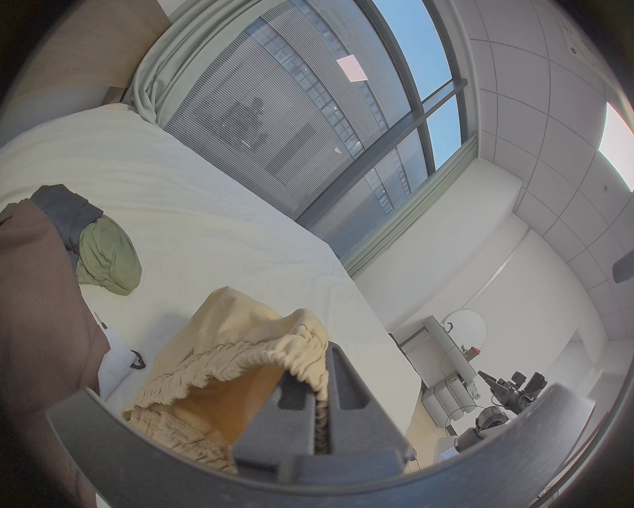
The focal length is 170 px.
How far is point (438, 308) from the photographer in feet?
6.423

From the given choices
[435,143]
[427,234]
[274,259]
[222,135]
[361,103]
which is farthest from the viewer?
[427,234]

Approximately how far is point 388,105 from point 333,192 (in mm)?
951

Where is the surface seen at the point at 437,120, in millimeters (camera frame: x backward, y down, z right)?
(-1282, -1422, 1278)

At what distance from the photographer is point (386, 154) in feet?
4.554

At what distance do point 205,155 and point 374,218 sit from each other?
68.22 inches

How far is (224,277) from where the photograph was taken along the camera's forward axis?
0.374 m

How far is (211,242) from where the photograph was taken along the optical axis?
0.413 meters

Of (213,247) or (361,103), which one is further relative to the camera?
(361,103)

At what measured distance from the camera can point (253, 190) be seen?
1.230 metres

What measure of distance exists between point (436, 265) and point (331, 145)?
1786 mm

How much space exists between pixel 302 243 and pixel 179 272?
829 millimetres

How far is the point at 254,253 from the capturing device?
0.555m

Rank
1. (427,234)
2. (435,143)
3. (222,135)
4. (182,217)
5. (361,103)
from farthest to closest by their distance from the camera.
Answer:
(427,234) > (435,143) > (361,103) > (222,135) > (182,217)

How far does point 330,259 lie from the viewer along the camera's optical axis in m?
1.363

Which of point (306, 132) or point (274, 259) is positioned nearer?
point (274, 259)

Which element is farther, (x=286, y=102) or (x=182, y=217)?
(x=286, y=102)

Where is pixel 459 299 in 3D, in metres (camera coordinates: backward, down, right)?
(-1.865, 0.609, 1.932)

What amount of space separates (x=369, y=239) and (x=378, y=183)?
0.615m

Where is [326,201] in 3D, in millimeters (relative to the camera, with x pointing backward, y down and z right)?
(-1452, -459, 89)

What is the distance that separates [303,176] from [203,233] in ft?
3.634

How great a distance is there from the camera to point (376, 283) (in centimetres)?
210.3

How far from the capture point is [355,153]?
53.61 inches
